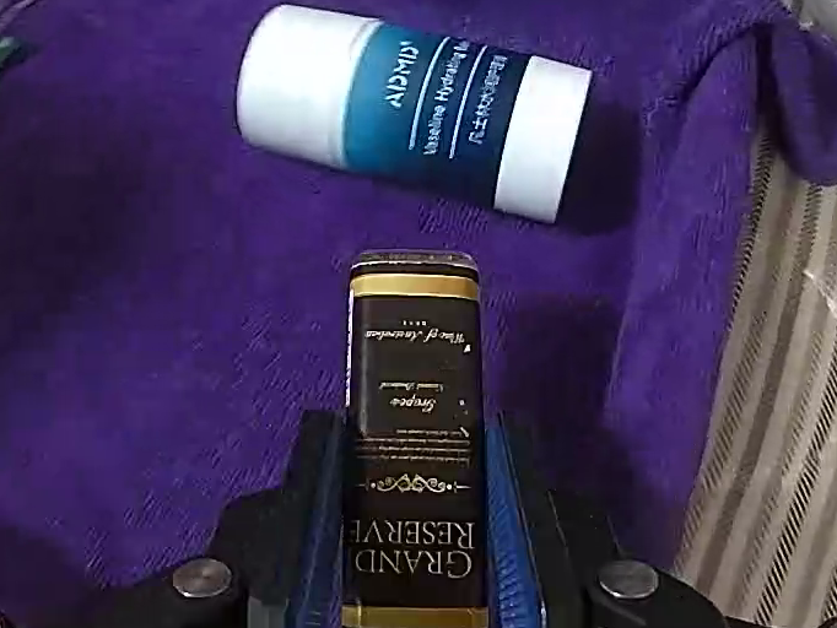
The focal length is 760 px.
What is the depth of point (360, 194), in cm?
18.4
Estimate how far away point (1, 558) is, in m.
0.14
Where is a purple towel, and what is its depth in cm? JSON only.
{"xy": [31, 292], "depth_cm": 17.7}
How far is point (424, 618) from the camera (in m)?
0.10
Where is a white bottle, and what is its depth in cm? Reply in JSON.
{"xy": [410, 106], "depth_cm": 16.0}
